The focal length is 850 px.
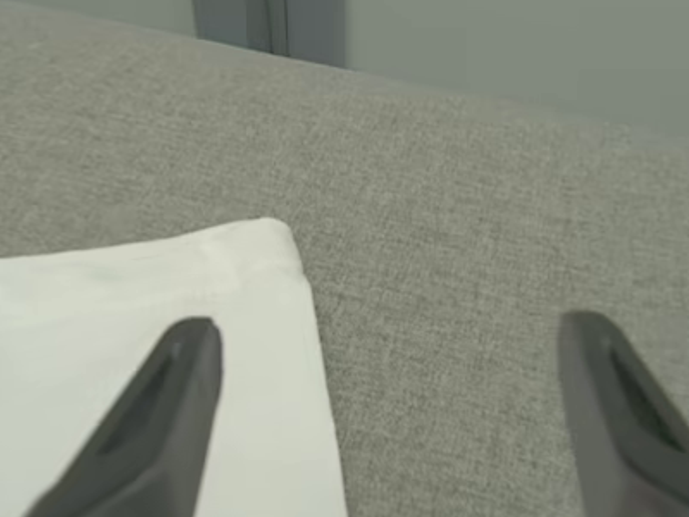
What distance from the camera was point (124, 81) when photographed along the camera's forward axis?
0.268 metres

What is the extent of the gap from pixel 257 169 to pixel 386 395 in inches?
3.26

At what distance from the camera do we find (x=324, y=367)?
193mm

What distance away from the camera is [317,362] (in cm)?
19.3

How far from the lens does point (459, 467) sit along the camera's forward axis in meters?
0.178

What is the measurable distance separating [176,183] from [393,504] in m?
0.109

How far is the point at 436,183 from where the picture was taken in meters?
0.241

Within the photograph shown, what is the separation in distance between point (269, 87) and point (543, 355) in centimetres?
12.6

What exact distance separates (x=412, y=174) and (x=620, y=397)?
0.158 meters

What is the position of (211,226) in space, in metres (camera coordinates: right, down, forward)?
(-0.034, -0.008, 0.222)

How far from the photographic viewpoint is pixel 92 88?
0.264m

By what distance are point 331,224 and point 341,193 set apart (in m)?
0.013

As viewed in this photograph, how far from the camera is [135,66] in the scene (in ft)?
0.899

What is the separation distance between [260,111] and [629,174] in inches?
4.42

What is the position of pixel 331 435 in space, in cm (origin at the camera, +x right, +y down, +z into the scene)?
(-0.2, 3.8, 18.1)

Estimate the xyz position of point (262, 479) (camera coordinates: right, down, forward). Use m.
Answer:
(-0.016, 0.045, 0.173)

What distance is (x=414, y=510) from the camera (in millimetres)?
171

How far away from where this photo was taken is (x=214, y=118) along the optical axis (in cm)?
25.7
